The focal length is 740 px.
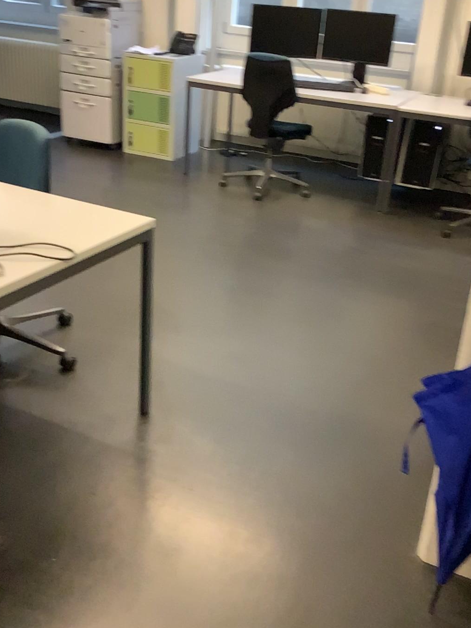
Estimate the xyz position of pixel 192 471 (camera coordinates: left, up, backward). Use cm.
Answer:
(14, -50, -240)

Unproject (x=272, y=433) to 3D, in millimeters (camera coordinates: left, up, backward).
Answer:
(-130, -418, -2615)

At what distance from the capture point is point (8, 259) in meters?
1.98

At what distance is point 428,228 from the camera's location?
4814mm

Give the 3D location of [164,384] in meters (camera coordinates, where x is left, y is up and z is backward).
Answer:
(0.27, -0.27, -2.87)

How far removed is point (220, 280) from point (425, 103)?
204 cm

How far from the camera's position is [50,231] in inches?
86.3

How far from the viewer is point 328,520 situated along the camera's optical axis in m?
2.22

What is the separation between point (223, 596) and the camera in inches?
75.9

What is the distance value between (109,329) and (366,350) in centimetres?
112

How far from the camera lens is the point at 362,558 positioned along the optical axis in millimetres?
2087

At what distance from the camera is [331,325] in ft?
11.2

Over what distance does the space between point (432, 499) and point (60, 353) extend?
161 centimetres

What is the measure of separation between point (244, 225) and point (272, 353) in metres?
1.70

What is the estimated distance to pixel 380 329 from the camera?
3397 mm

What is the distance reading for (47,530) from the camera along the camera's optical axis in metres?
2.09
